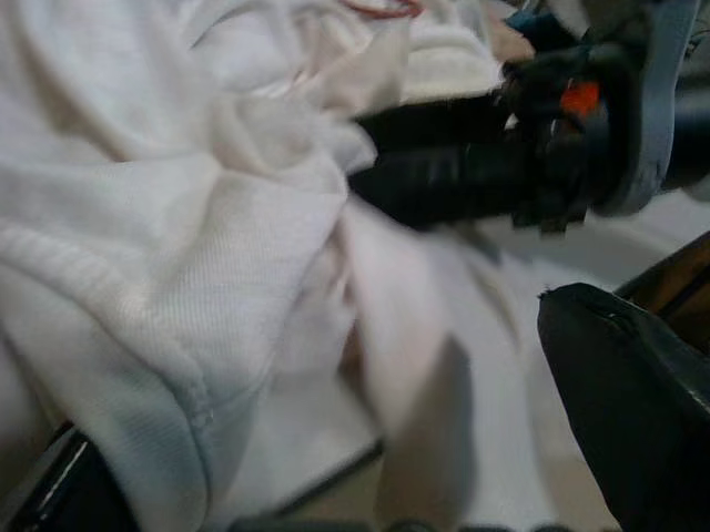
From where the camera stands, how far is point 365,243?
0.397ft

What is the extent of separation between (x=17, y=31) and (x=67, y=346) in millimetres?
94

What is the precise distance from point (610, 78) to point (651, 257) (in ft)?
0.559

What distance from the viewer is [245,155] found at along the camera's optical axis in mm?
117

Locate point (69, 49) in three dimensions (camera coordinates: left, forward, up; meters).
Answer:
(0.075, 0.115, 0.056)

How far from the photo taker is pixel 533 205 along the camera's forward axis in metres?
0.156

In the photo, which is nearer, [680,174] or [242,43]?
[680,174]

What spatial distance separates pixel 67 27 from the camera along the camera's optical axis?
0.397ft

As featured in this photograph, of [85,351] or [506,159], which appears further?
[506,159]

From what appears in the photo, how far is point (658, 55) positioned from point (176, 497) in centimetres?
16.6

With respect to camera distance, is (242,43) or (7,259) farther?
(242,43)

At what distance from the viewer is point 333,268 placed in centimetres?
11.4

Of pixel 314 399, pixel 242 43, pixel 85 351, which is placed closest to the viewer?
pixel 85 351

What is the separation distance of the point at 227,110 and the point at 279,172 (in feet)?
0.107

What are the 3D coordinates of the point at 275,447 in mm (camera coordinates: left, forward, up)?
(22, 115, -47)

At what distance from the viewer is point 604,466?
76mm

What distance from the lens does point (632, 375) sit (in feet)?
0.226

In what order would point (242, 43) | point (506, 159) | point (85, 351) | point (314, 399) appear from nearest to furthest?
point (85, 351)
point (314, 399)
point (506, 159)
point (242, 43)

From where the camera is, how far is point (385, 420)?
11.7 cm

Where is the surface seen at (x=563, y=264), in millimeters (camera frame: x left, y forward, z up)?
(-104, 227, 1)

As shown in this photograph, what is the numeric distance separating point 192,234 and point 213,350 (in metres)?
0.028

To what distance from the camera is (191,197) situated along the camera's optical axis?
97mm

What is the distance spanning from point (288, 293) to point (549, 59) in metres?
0.126
